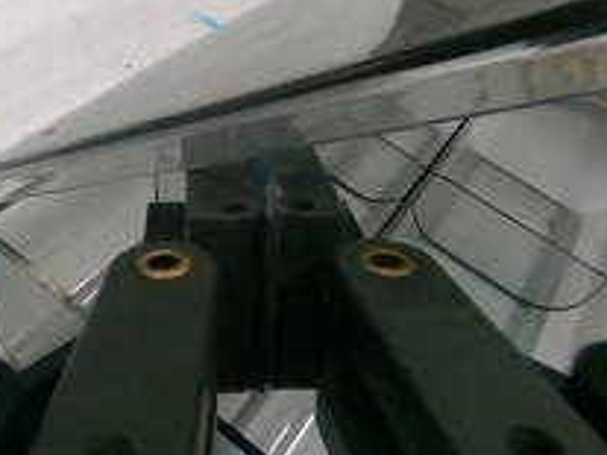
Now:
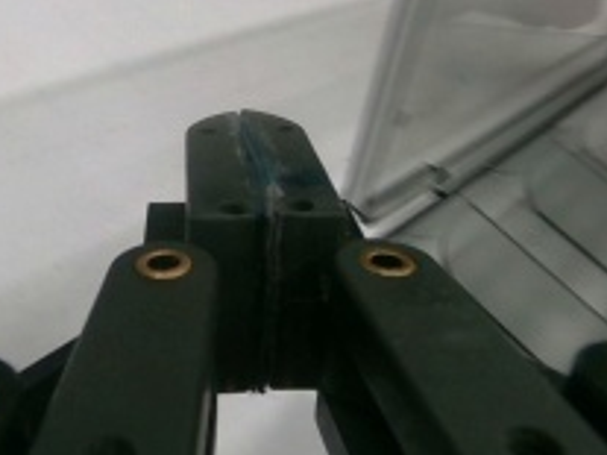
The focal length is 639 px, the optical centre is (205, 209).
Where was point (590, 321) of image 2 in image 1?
hidden
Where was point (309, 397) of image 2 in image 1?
hidden
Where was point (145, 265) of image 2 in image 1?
on the gripper
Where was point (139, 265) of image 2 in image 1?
on the gripper
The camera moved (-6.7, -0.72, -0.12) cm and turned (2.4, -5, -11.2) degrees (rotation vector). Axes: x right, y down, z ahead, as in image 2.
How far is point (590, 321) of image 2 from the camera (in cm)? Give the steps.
Match in image 1: hidden, so can't triangulate
Depth ≈ 19.9 cm
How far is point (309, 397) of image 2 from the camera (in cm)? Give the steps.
Match in image 1: hidden, so can't triangulate
Depth ≈ 15.3 cm
